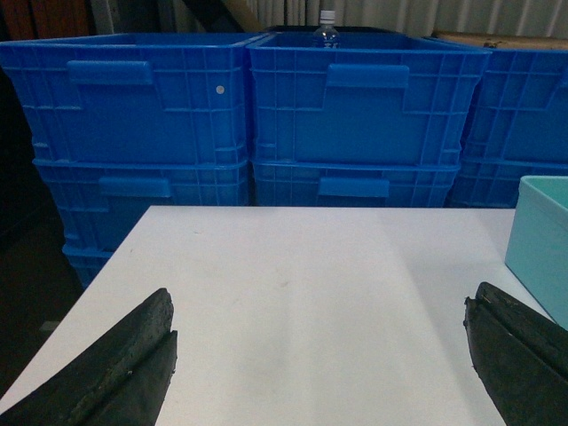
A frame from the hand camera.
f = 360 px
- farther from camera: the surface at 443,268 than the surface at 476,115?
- Nope.
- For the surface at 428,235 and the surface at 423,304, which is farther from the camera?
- My answer is the surface at 428,235.
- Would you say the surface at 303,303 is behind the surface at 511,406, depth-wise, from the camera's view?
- Yep.
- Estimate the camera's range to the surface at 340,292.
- Somewhere near 37.5 cm.
